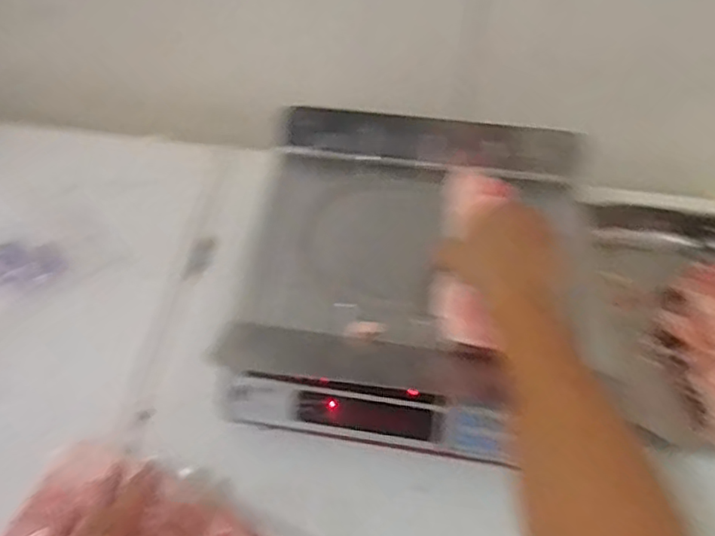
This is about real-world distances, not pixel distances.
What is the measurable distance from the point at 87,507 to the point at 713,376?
2.001 ft

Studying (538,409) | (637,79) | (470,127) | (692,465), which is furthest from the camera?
(637,79)

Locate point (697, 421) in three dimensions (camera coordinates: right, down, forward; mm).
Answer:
(335, 150, 647)

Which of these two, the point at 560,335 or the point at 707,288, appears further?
the point at 707,288

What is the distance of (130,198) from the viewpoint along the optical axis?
74.5cm

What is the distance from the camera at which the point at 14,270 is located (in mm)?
677

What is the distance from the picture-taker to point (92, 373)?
62.2 centimetres

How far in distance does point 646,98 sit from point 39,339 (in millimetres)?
805

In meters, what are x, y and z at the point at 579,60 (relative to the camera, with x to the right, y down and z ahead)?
(0.280, -0.267, 0.778)

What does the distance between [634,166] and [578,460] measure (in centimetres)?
60.2

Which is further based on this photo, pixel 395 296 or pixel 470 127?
pixel 470 127

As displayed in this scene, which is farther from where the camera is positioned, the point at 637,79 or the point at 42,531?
the point at 637,79

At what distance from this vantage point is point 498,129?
2.302ft

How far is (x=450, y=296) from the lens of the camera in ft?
1.90

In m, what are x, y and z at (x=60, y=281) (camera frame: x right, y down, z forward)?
(-0.350, 0.015, 0.675)

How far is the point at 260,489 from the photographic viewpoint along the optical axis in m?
0.56

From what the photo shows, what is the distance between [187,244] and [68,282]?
14.5 cm

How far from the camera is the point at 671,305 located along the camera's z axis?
722 mm

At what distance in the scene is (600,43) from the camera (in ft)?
2.50

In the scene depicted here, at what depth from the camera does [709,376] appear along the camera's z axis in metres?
0.66

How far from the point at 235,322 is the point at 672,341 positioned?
47.9 centimetres

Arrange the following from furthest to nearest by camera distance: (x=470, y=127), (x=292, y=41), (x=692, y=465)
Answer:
(x=292, y=41), (x=470, y=127), (x=692, y=465)
